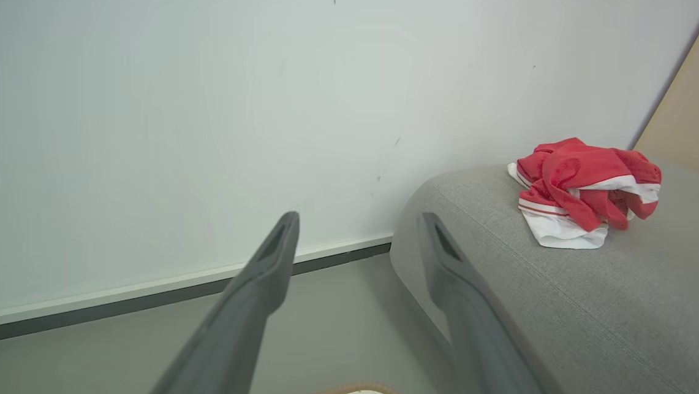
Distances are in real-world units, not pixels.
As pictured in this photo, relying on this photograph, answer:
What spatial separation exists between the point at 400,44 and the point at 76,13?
0.48 metres

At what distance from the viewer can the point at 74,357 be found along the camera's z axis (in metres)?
0.49

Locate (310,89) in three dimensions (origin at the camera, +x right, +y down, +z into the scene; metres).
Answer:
(-0.068, -0.190, 0.529)

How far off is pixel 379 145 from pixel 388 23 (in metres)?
0.23

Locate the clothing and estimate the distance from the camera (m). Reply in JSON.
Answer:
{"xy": [582, 189], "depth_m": 0.417}

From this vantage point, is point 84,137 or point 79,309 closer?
point 84,137

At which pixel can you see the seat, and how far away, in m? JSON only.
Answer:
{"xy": [607, 309], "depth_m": 0.339}

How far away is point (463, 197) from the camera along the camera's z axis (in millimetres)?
526

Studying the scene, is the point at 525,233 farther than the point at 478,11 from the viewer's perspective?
No

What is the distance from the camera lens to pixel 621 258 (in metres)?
0.39

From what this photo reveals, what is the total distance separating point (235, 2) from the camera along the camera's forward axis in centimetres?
42.3

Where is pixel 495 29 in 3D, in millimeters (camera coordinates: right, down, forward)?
(316, -361, 631)

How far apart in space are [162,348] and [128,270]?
0.520 feet

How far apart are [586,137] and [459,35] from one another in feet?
2.49

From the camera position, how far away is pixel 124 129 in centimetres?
43.8

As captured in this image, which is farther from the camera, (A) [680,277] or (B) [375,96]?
(B) [375,96]

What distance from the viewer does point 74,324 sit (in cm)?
53.6

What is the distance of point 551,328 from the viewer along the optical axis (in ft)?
1.19

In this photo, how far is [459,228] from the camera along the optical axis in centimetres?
49.7
